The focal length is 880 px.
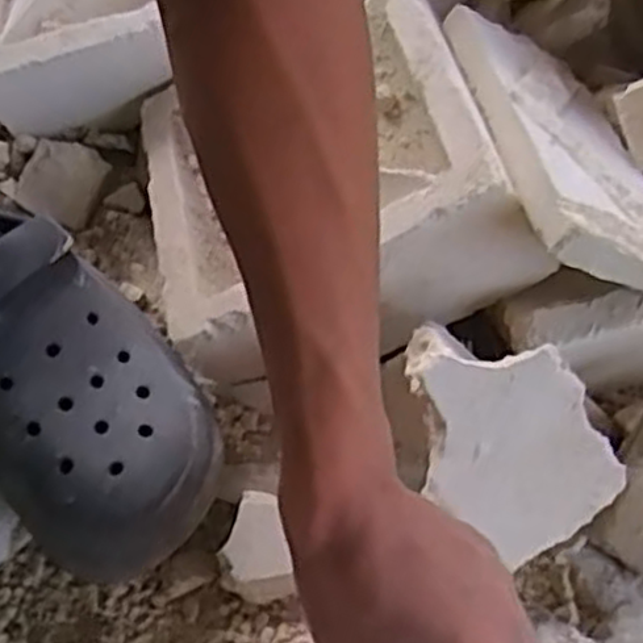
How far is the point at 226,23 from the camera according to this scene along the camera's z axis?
266mm

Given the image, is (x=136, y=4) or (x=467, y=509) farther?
(x=136, y=4)

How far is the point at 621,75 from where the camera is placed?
1.863ft

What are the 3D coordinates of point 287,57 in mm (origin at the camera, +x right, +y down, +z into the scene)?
(-11, -82, 267)

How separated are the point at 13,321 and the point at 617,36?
43.1 centimetres

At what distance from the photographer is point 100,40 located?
526 millimetres

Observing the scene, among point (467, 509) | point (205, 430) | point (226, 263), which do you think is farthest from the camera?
point (226, 263)

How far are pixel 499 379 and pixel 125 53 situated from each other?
0.993 feet

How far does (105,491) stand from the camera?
16.75 inches

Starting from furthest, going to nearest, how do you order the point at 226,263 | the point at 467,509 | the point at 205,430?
the point at 226,263
the point at 205,430
the point at 467,509

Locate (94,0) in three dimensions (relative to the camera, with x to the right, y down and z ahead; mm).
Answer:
(-147, -207, 546)

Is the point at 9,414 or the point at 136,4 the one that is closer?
the point at 9,414

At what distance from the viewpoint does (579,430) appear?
431 millimetres

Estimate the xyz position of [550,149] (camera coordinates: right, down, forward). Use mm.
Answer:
(118, -89, 449)

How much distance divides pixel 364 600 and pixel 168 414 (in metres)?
0.15

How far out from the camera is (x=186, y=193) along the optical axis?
0.53 metres

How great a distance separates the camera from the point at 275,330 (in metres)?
0.33

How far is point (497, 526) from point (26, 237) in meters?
0.28

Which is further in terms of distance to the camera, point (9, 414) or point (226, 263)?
point (226, 263)

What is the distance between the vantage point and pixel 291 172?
0.947ft

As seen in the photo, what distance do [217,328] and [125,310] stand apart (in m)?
0.07

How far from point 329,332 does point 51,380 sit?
19.8 centimetres

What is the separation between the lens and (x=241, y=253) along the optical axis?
0.33 metres
